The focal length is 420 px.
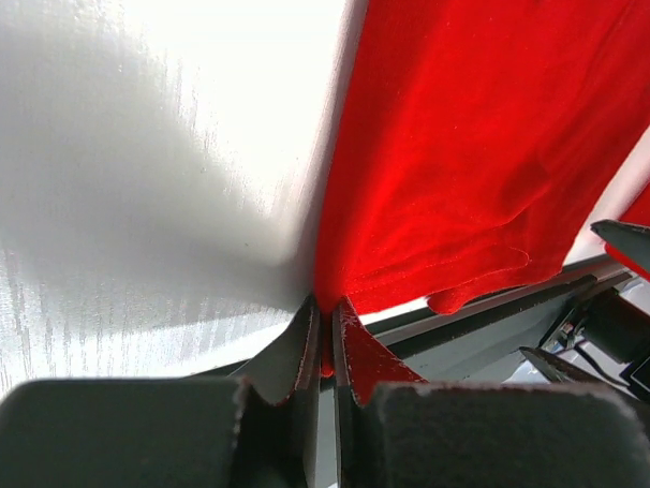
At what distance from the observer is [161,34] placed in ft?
0.240

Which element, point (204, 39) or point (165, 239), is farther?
point (165, 239)

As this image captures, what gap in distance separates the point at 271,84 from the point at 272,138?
0.040ft

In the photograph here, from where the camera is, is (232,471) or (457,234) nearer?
(232,471)

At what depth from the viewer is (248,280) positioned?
119 mm

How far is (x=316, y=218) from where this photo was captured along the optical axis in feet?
0.393

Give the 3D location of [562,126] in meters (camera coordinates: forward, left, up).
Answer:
(0.181, -0.102, 0.051)

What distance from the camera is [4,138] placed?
2.74 inches

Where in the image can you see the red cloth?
[468,151]

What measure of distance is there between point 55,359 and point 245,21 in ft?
0.288

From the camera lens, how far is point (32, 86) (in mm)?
68

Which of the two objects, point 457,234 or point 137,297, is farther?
point 457,234

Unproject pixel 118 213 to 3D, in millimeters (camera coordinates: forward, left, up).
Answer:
(88, 43, 6)

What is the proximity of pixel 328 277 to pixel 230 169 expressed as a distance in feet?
0.165

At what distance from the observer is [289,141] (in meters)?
0.100

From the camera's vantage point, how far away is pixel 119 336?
0.108 metres

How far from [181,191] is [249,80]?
2.8cm

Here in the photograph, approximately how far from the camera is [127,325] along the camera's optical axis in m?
0.108
